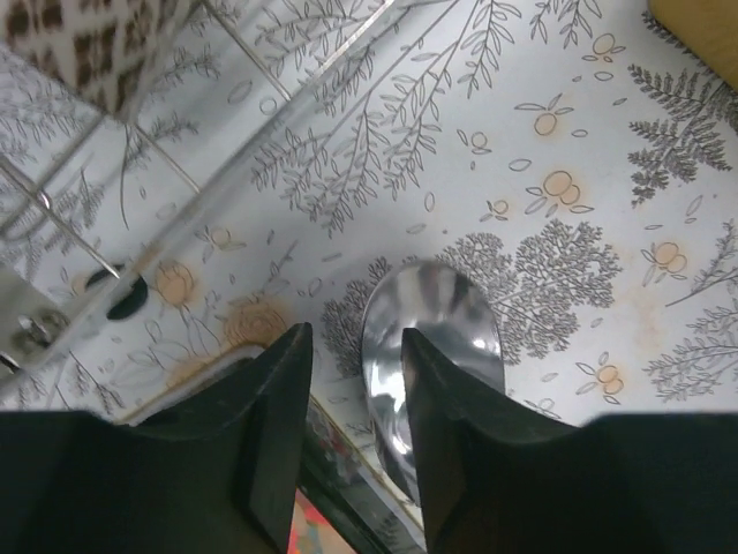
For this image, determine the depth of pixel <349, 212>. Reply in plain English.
The distance from the camera to pixel <349, 212> is 18.4 cm.
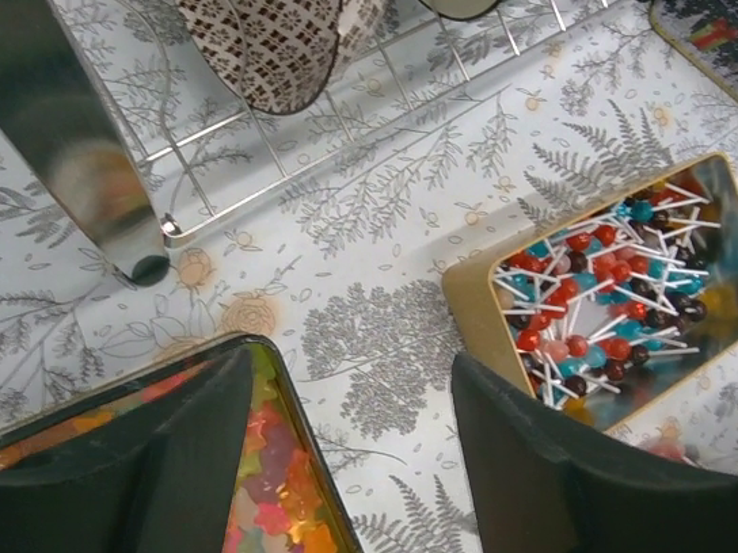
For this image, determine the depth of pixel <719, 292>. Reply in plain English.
The distance from the camera to pixel <719, 292> is 37.2 cm.
